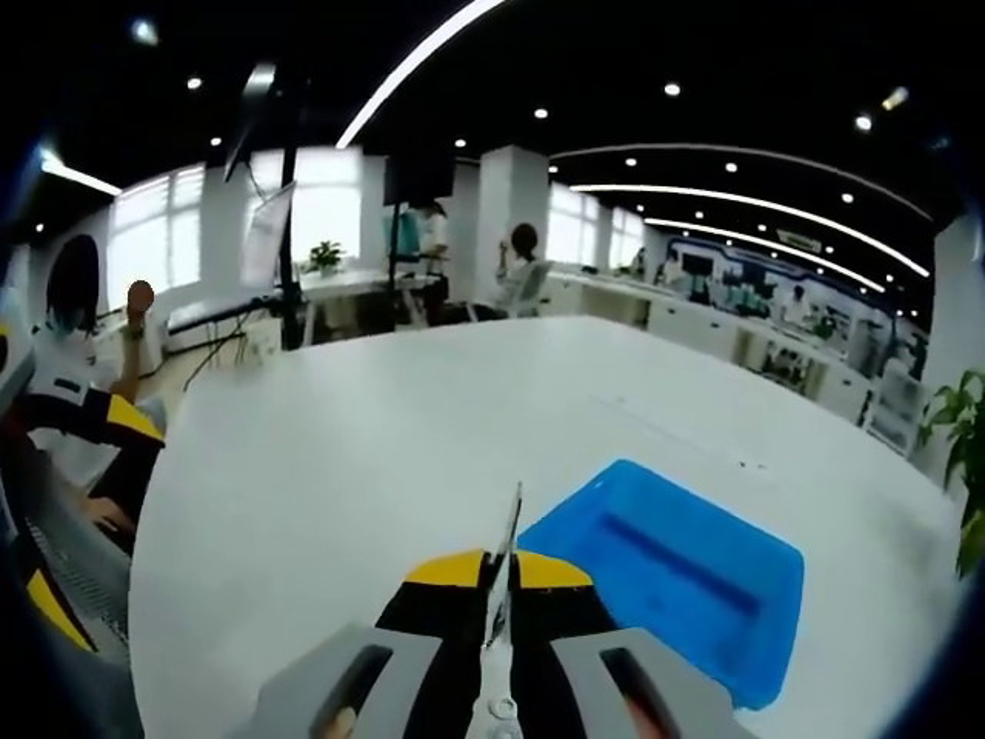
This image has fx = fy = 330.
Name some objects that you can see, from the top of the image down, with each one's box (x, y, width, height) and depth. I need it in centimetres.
- computer monitor: [383, 142, 73, 64]; 146.5 cm
- computer monitor: [240, 182, 56, 106]; 54.8 cm
- green potted plant: [306, 240, 37, 36]; 261.8 cm
- computer monitor: [682, 254, 32, 23]; 441.8 cm
- office chair: [466, 260, 87, 62]; 216.5 cm
- computer monitor: [742, 262, 24, 24]; 371.2 cm
- white desk: [300, 269, 131, 77]; 176.0 cm
- white desk: [546, 271, 327, 152]; 197.3 cm
- blue plastic tray: [519, 460, 284, 250]; 16.4 cm

